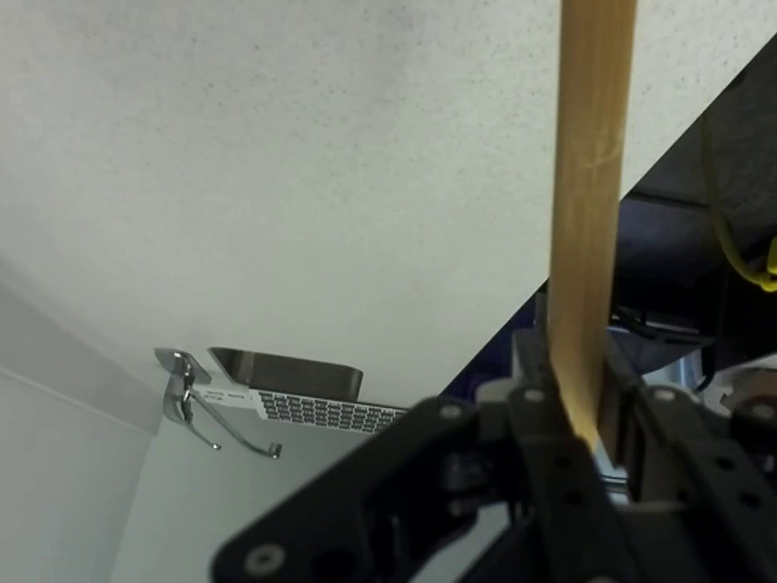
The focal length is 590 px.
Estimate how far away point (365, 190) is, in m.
0.43
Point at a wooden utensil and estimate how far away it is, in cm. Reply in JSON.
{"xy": [590, 194], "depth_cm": 12.8}
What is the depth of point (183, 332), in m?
0.83
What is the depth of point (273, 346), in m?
0.86
